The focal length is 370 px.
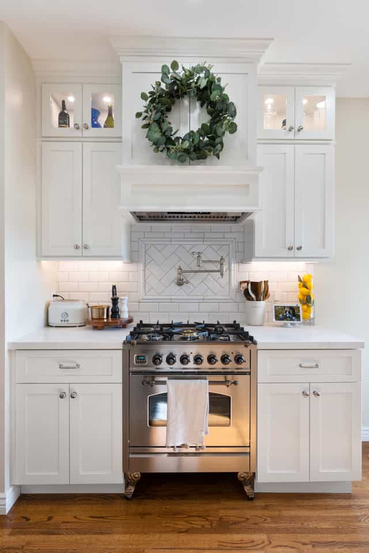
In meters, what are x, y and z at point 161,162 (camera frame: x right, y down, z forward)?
(-0.15, -0.76, 2.47)

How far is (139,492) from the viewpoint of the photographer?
2.44 metres

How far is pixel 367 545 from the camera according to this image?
1990 mm

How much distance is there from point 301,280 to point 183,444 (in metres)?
1.56

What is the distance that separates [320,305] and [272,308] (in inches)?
17.0

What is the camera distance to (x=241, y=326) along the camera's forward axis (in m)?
2.96

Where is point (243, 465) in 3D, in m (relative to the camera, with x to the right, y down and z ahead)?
(0.37, 1.20, 2.37)

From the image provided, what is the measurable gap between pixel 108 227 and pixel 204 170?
84 centimetres

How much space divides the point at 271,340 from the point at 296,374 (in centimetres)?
26

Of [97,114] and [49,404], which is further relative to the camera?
[97,114]

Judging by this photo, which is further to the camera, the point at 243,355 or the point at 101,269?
the point at 101,269

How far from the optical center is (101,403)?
7.65 feet

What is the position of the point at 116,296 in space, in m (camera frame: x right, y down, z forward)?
(-0.53, 0.16, 2.91)

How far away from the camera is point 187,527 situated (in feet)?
6.95

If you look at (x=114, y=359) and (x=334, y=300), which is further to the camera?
(x=334, y=300)

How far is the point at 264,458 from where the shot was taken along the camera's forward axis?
2354 millimetres

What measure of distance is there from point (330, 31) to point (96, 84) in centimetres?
160

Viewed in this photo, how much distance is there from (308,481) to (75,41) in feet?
10.5

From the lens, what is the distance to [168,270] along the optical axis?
3.09 meters

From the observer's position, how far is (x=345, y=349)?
238 cm

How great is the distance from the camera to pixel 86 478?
2326mm
